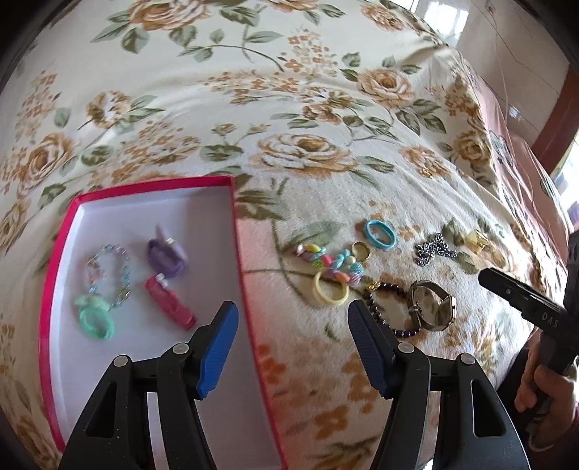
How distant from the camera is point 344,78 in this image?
1.399ft

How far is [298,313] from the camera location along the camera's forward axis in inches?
7.39

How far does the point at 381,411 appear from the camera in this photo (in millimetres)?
139

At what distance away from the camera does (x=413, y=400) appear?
1.85 inches

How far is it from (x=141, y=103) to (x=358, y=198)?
17.59 inches

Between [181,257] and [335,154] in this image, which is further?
[335,154]

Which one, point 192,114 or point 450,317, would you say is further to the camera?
point 192,114

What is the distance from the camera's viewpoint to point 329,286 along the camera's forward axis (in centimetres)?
20.8

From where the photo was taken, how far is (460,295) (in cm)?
21.7

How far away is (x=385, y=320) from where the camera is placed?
0.194 metres

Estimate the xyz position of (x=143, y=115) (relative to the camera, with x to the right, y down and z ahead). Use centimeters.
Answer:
(-29.1, -25.6, 30.5)

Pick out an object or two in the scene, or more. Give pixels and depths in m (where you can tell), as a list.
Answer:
- red box (232,203): 0.224 m
- blue ring (380,234)
- yellow ring (331,291)
- purple ring (167,255)
- dark bead bracelet (384,304)
- pink clip (170,302): 0.162 m

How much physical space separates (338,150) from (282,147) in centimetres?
9.0

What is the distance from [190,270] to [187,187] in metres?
0.099

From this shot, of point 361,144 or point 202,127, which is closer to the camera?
point 202,127

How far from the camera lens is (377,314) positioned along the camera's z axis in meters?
0.193

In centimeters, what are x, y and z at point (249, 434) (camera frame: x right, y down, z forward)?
(-3.3, 14.2, 12.4)

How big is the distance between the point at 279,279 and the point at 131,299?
0.469 ft
